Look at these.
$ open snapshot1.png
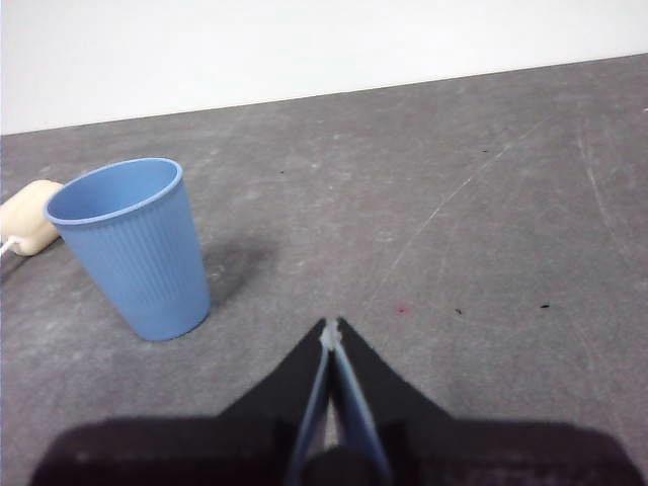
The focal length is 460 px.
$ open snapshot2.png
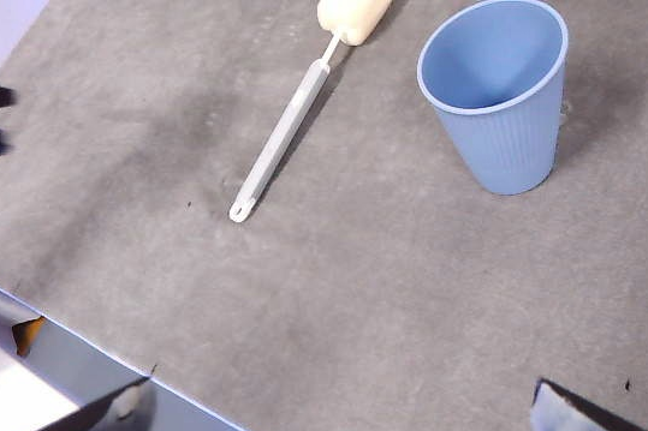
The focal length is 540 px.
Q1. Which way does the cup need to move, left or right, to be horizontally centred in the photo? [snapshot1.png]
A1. right

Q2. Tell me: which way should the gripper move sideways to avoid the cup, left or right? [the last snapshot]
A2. left

